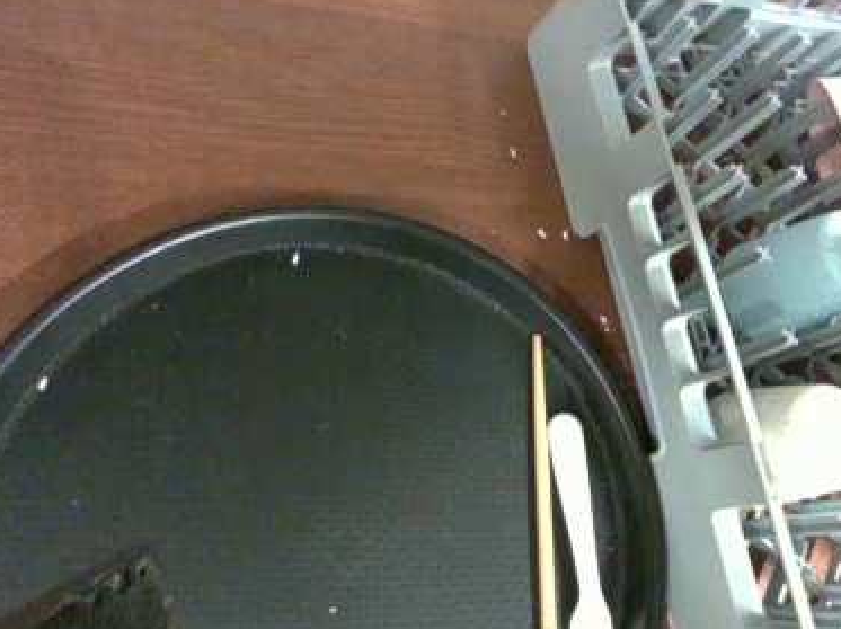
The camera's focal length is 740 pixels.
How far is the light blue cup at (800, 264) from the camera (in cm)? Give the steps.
True size ≈ 6.4 cm
Endpoints: (788, 228), (820, 322)
Size in pixels = √((820 - 788)² + (322 - 228)²) = 99 px
Distance = focal length · true size / size in pixels = 740 · 6.4 / 99 = 47.8 cm
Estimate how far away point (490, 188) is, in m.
0.481
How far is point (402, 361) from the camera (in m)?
0.415
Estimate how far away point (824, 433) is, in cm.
39.5
